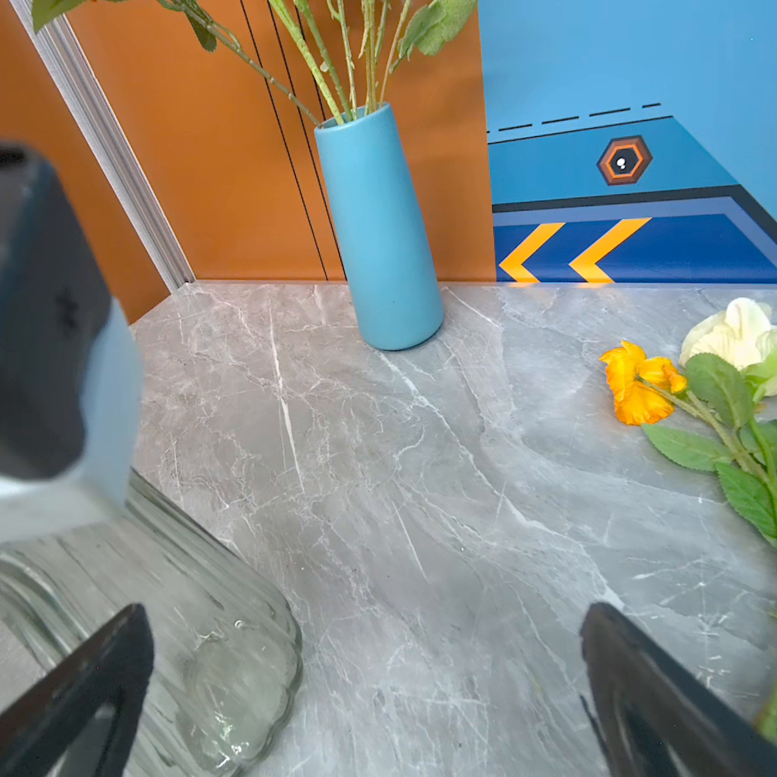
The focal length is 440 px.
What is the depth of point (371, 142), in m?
0.370
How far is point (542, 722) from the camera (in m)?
0.219
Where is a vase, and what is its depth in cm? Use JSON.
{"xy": [378, 219], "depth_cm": 40.2}
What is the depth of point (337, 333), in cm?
54.4
